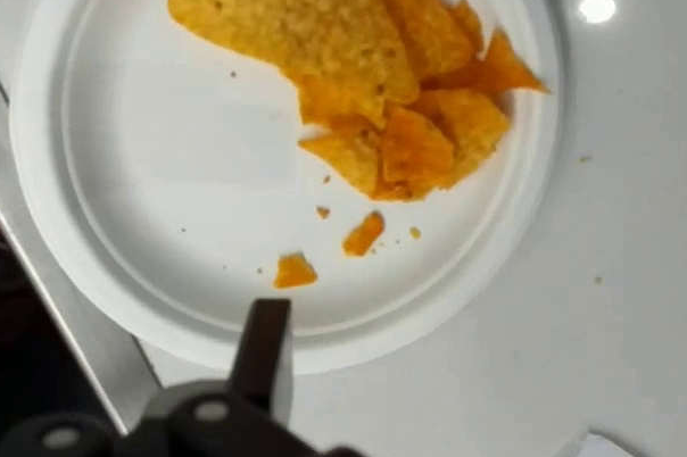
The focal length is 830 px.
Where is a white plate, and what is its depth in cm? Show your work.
Location: (175, 188)
Edges: (11, 96), (557, 110)
Apparent size = sqrt((557 - 11)^2 + (110 - 96)^2) = 546 px
Actual size ≈ 14.9 cm
Distance from the camera = focal length * actual size / apparent size = 830 * 14.9 / 546 = 22.7 cm
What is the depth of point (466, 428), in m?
0.298
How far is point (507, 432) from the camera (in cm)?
30.3
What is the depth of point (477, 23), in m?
0.237
